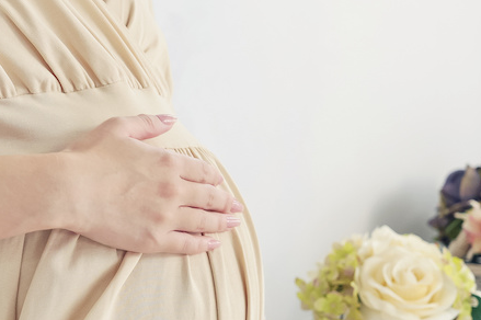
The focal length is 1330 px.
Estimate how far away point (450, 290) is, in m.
1.321
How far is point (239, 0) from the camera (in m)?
1.490
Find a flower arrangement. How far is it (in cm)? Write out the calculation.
Position in the image: (390, 287)
Endpoints: (296, 283), (480, 294)
Apparent size = √((480 - 296)² + (294 - 283)²) = 184 px
Real size ≈ 18.6 cm
Depth = focal length · real size / apparent size = 1330 · 18.6 / 184 = 134.4 cm
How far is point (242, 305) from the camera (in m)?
0.977
